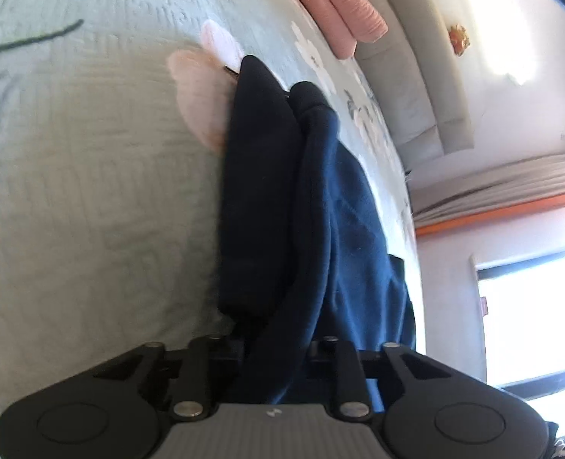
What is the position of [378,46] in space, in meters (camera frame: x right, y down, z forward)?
(0.523, -1.011, 1.260)

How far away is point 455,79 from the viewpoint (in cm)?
134.9

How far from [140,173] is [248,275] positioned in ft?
0.280

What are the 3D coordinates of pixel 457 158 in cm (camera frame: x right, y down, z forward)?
(141.1, -61.4, 196.3)

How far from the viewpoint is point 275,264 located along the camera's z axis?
0.505ft

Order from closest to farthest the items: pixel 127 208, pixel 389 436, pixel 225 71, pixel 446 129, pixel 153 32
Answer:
1. pixel 389 436
2. pixel 127 208
3. pixel 153 32
4. pixel 225 71
5. pixel 446 129

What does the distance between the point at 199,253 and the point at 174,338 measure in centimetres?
5.7

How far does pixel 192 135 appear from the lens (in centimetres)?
19.2

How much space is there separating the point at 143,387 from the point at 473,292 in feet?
7.419

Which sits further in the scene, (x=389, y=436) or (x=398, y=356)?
(x=398, y=356)

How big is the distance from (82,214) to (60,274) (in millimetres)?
31

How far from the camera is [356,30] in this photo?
0.833 meters

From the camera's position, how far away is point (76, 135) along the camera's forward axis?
113 mm

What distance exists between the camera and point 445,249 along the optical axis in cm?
196.8

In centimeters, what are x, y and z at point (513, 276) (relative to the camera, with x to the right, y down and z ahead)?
(181.5, 30.3, 167.6)

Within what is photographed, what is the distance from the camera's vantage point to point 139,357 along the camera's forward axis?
0.079m

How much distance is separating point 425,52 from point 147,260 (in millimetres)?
1770

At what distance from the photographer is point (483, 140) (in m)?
1.771

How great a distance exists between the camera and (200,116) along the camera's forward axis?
0.665 ft

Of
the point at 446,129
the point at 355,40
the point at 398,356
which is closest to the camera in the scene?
the point at 398,356

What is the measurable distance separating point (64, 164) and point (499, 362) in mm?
2412

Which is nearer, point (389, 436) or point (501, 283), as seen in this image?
point (389, 436)

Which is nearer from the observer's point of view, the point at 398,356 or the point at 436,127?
the point at 398,356
